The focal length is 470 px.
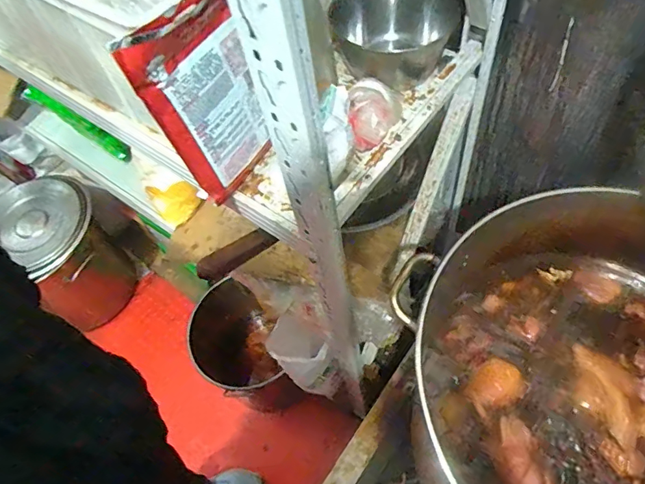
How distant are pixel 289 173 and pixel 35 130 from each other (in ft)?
4.04

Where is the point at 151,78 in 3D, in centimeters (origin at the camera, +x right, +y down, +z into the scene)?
(-16.5, -15.8, 45.5)

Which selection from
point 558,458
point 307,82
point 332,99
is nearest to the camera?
point 307,82

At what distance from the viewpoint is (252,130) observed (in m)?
0.59

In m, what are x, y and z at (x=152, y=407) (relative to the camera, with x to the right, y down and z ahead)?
(-0.300, 0.293, 0.863)

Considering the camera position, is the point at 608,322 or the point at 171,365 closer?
the point at 608,322

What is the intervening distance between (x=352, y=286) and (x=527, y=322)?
0.980 ft

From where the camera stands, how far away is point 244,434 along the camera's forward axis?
1.44 metres

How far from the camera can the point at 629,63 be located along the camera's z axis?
1.883ft

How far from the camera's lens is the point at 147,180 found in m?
0.99

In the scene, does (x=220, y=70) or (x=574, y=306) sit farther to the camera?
(x=574, y=306)

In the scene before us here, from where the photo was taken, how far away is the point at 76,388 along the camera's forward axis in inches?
28.84

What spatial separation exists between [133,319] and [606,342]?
4.865 feet

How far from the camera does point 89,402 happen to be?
76.5 cm

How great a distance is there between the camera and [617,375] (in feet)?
2.18

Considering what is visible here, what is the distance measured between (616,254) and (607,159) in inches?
6.62

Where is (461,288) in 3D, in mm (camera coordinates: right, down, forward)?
(233, 77, 768)

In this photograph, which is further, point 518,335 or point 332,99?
point 518,335

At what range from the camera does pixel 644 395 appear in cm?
62.9

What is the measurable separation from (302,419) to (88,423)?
30.06 inches

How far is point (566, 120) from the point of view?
0.70 meters

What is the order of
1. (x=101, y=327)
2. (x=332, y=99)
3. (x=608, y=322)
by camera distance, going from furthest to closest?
(x=101, y=327) > (x=608, y=322) > (x=332, y=99)

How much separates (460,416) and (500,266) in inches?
10.01
